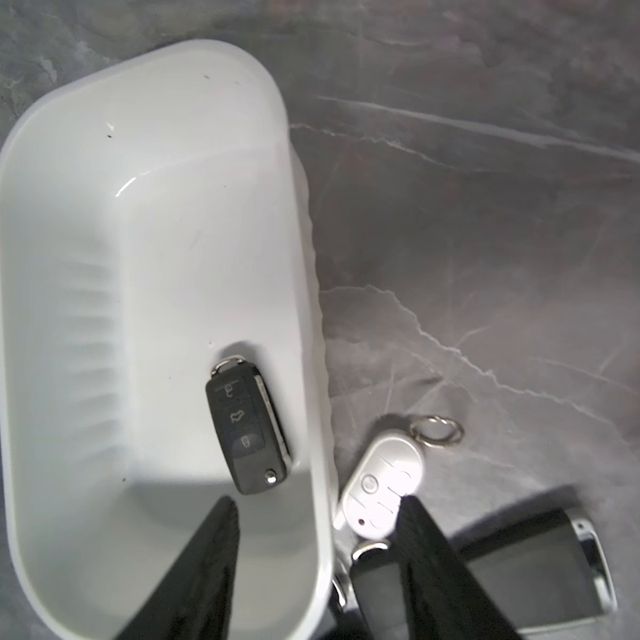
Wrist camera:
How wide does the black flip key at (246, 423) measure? about 3.3cm
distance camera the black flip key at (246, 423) about 18.9cm
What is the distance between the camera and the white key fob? about 17.9cm
